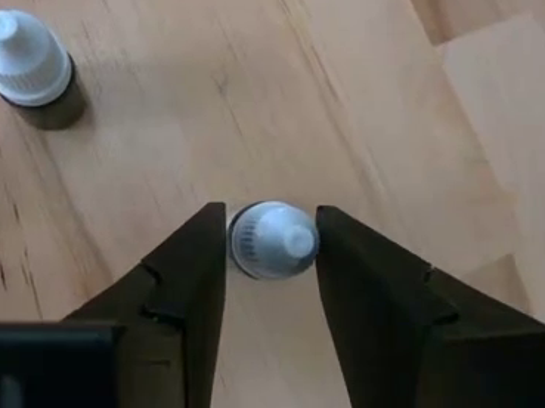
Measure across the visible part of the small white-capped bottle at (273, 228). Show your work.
True size ≈ 1.5 cm
Edges: (273, 201), (273, 278)
Size in the image = 278 − 201 = 77 px
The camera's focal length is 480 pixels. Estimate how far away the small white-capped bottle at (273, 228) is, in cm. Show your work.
Depth = focal length × true size / size in the image = 480 × 1.5 / 77 = 9.4 cm
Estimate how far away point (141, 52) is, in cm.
14.4
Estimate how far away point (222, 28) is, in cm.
15.0
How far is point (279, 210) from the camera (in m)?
0.097
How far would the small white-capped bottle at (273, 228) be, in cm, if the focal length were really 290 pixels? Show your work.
Depth = focal length × true size / size in the image = 290 × 1.5 / 77 = 5.6 cm
